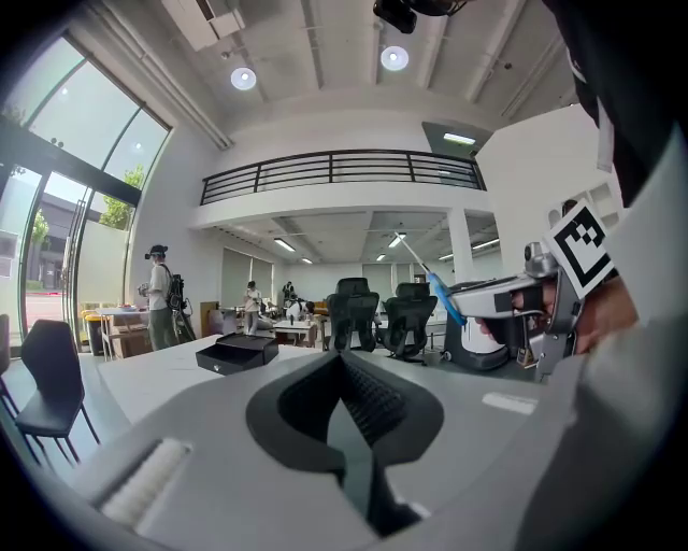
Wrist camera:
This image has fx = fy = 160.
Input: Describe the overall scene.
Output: This is a wide view of a bright, high-ceilinged workspace with a railed upper level and tall windows on the left. Gripper jaws fill the foreground above a pale table, and a hand on the right holds a device with a black-and-white marker. People, desks and office chairs are visible in the background.
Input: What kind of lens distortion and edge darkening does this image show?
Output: It has a strong fisheye look, with curved lines and black corners.
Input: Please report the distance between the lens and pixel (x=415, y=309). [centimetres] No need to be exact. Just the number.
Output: 149
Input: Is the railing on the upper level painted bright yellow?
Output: No, the railing is black.
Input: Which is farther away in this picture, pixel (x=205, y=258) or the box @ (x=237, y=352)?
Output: pixel (x=205, y=258)
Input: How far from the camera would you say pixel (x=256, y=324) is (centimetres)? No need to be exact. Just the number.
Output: 393
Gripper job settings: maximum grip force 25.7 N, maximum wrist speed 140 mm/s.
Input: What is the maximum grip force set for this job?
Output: 25.7 N
